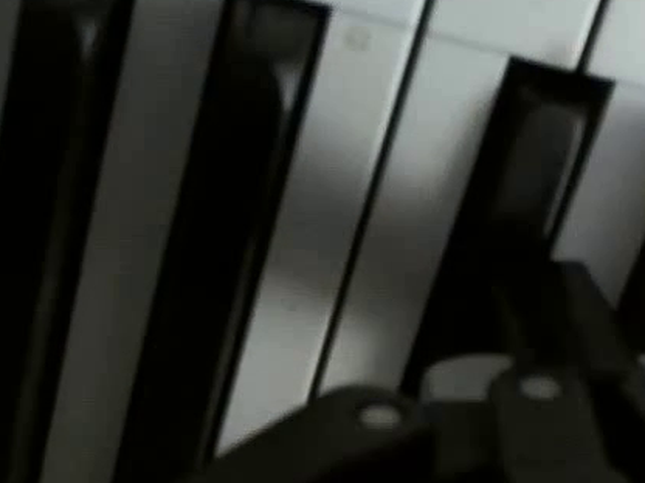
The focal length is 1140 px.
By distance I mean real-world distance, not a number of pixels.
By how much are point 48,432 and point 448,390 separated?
7.8 centimetres

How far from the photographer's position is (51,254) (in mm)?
172

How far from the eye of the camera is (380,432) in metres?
0.117

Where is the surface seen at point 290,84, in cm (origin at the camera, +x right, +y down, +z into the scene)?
(-0.4, -2.2, 16.1)

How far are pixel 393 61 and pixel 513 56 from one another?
0.058 ft

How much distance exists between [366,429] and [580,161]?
0.230ft

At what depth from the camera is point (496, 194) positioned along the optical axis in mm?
168

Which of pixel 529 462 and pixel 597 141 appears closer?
pixel 529 462

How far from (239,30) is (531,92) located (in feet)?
0.141

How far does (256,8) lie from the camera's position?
0.529ft

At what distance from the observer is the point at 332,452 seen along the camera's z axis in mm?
113

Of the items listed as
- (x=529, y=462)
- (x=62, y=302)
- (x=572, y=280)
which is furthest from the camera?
(x=62, y=302)

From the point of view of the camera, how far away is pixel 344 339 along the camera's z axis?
0.184 m

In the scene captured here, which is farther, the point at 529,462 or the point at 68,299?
the point at 68,299

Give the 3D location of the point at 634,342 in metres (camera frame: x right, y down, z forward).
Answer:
(0.048, 0.016, 0.175)

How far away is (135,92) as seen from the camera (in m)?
0.168

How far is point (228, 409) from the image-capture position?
7.45 inches

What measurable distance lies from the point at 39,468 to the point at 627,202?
4.16 inches

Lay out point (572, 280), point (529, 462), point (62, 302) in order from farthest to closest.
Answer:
1. point (62, 302)
2. point (572, 280)
3. point (529, 462)

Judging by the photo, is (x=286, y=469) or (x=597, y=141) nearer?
(x=286, y=469)

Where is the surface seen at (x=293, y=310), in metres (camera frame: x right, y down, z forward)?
(-0.005, 0.011, 0.182)

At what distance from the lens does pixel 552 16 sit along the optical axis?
16.2 centimetres

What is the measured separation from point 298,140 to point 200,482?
73 mm
